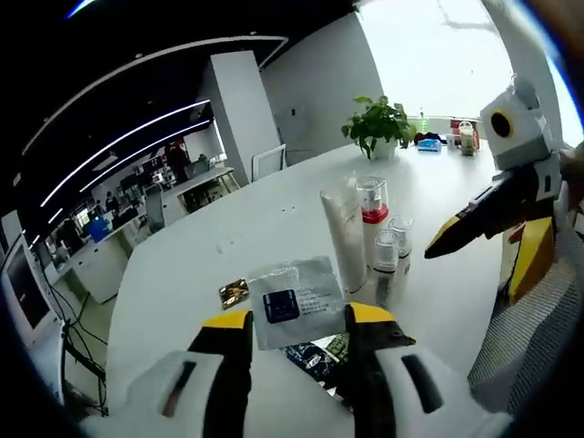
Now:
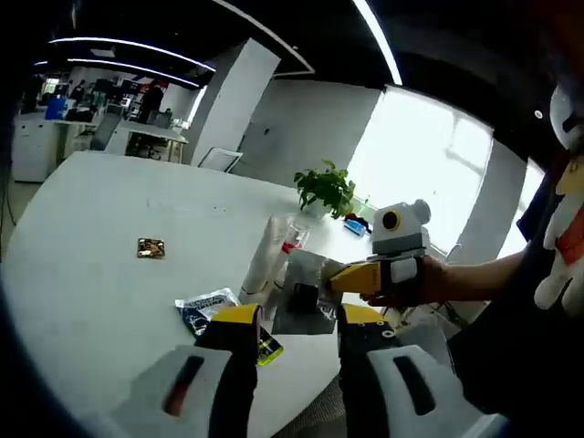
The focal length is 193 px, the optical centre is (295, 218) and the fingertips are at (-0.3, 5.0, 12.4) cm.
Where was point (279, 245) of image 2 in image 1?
[358, 220]
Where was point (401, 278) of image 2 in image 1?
[544, 192]
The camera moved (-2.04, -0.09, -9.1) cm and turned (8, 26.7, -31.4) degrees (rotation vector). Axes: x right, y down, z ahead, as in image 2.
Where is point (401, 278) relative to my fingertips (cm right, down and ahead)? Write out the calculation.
In image 1: (544, 192)
Lens distortion: too large to triangulate
Depth ≈ 16.0 cm
Right of the camera ≈ 10.2 cm
Down from the camera ≈ 5.9 cm
From the fingertips = (right, down, depth) − fingertips = (10.2, 5.9, 16.0) − (-0.3, 5.0, 12.4) = (10.5, 0.9, 3.6) cm
Between the fingers? no
